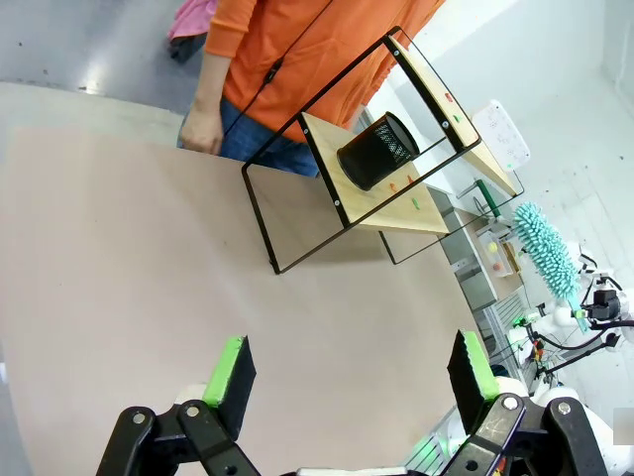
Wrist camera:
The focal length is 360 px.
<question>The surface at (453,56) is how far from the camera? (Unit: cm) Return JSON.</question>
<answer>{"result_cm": 230.9}</answer>
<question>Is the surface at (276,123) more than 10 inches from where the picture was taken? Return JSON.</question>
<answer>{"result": true}</answer>
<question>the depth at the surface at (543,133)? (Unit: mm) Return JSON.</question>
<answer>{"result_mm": 3177}</answer>
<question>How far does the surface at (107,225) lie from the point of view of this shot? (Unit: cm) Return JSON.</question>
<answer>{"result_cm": 40.4}</answer>
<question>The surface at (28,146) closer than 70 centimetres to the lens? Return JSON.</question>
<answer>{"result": true}</answer>
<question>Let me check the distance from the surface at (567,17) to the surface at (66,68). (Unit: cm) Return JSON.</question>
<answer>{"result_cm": 360.4}</answer>
